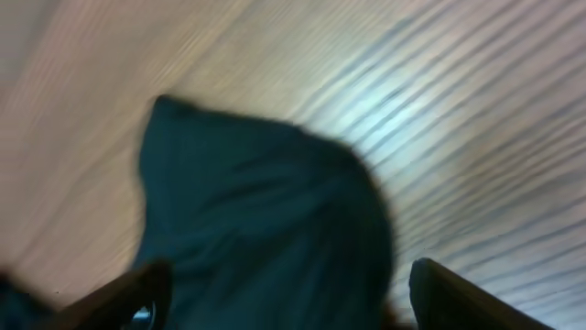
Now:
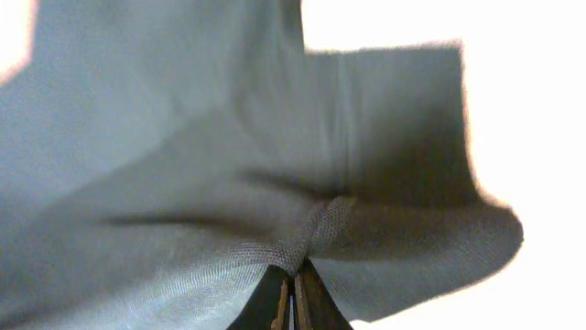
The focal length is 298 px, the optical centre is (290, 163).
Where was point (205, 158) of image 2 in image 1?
out of view
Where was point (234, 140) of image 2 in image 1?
out of view
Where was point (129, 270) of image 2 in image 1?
out of view
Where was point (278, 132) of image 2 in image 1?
out of view
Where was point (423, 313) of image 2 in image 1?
out of view
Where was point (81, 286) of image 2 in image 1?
out of view
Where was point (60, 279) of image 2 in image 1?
out of view
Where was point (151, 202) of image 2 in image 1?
out of view
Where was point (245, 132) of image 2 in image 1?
out of view
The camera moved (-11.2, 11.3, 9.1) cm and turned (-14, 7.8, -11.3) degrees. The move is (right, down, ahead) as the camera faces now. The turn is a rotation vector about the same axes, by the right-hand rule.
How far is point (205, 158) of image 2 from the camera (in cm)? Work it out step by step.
Same point in image 1: out of view, so can't triangulate
Depth ≈ 19.9 cm
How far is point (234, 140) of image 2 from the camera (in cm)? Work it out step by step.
Same point in image 1: out of view, so can't triangulate
Depth ≈ 19.0 cm
